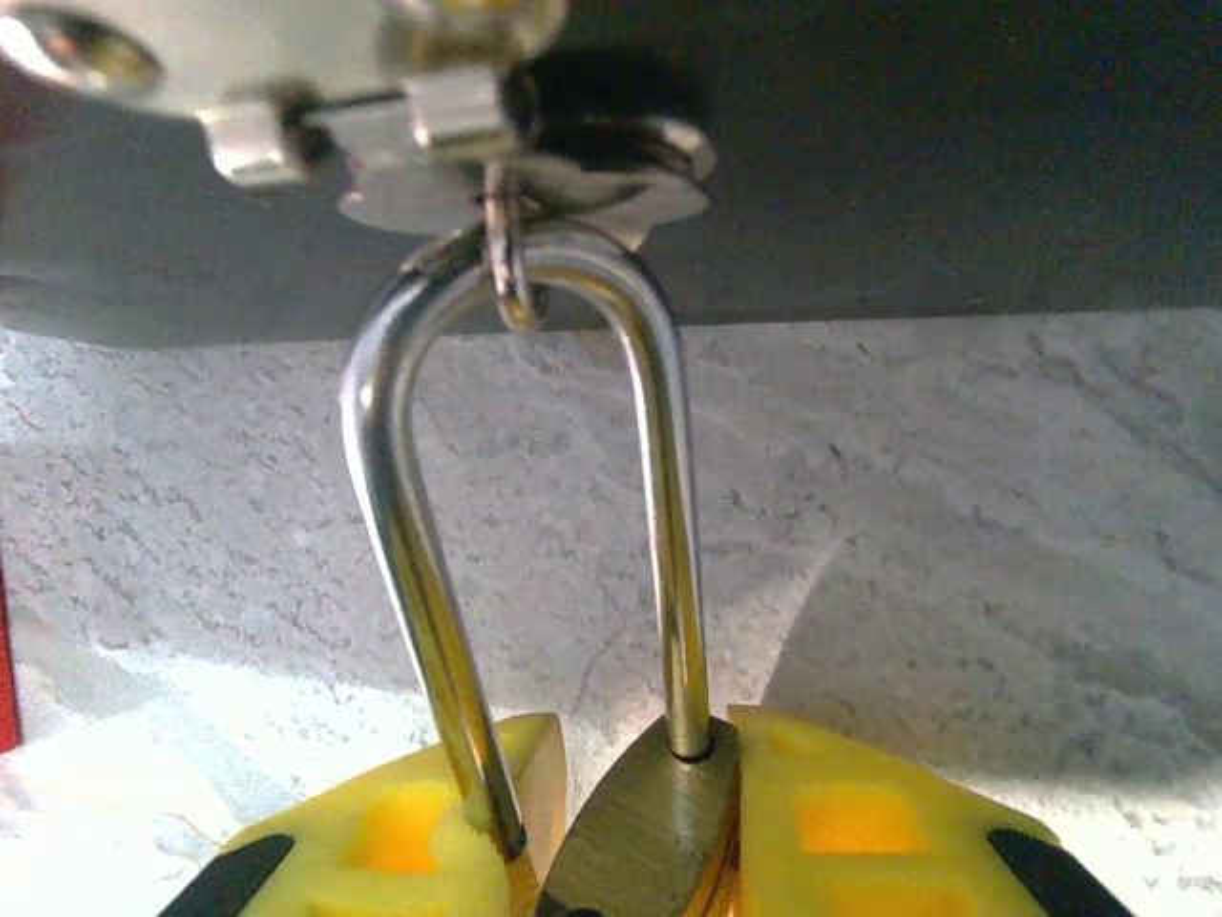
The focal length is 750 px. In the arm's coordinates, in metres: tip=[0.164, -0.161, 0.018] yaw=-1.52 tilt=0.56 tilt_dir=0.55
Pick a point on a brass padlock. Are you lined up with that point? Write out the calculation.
Brass padlock: at (652, 839)
Going straight down, the gripper lands at: (630, 741)
Offset right in the picture ≈ 0.008 m
Offset up in the picture ≈ -0.003 m
Picture right, in the arm's axes = (cos(yaw), sin(yaw)) = (cos(-1.52), sin(-1.52)) = (0.051, -0.999)
Picture up, in the arm's axes = (-sin(yaw), cos(yaw)) = (0.999, 0.051)
Move = offset right × picture right + offset up × picture up = 0.008 × (0.051, -0.999) + (-0.003) × (0.999, 0.051) = (-0.003, -0.008) m
Target = tip + move = (0.164, -0.161) + (-0.003, -0.008) = (0.161, -0.169) m
Distance to move = √((-0.003)² + (-0.008)²) = 0.009 m
Lined up (within 0.02 m)? 0.009 < 0.02, so yes
